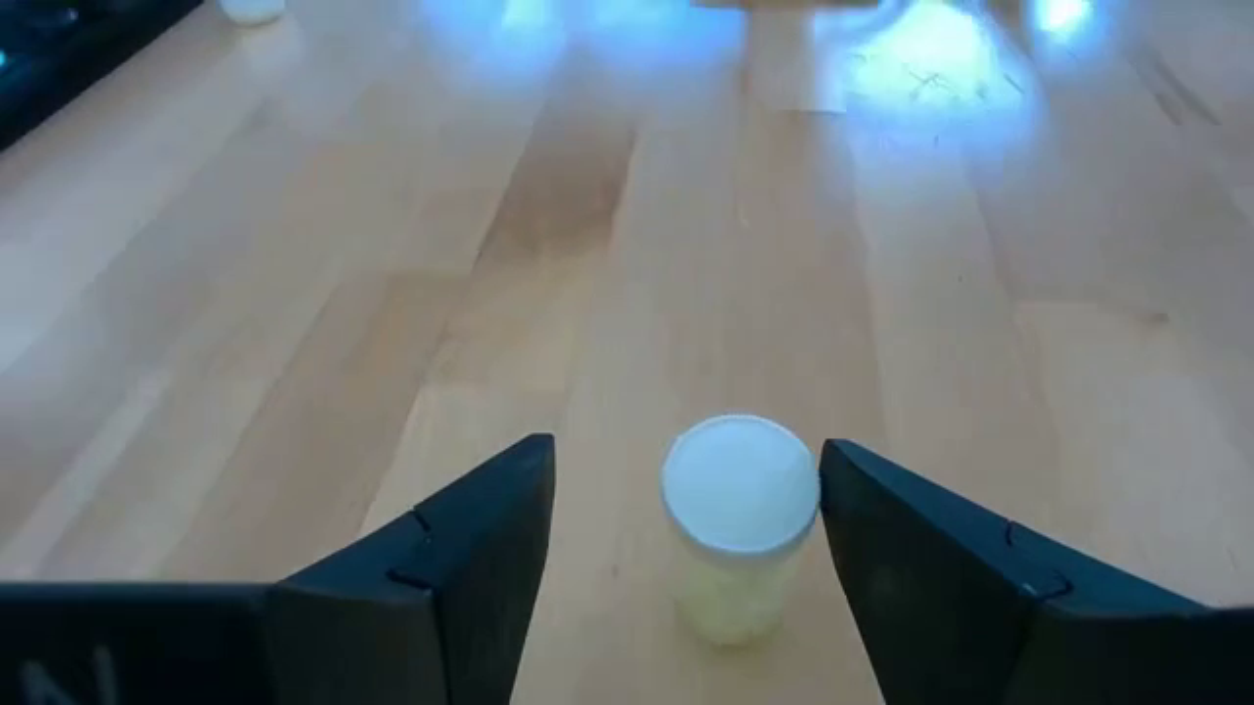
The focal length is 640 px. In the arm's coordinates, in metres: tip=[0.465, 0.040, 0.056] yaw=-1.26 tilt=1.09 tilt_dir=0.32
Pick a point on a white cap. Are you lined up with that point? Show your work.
White cap: at (737, 470)
Spot straight below the gripper: (691, 472)
Offset right in the picture ~ 0.008 m
Offset up in the picture ~ -0.001 m
Picture right, in the arm's axes = (cos(yaw), sin(yaw)) = (cos(-1.26), sin(-1.26)) = (0.306, -0.952)
Picture up, in the arm's axes = (-sin(yaw), cos(yaw)) = (0.952, 0.306)
Move = offset right * picture right + offset up * picture up = 0.008 * (0.306, -0.952) + (-0.001) * (0.952, 0.306) = (0.001, -0.008) m
New position = tip + move = (0.465, 0.040) + (0.001, -0.008) = (0.466, 0.032) m
Length of the move = sqrt(0.001**2 + (-0.008)**2) = 0.008 m
Lined up (within 0.02 m)? 0.008 < 0.02, so yes
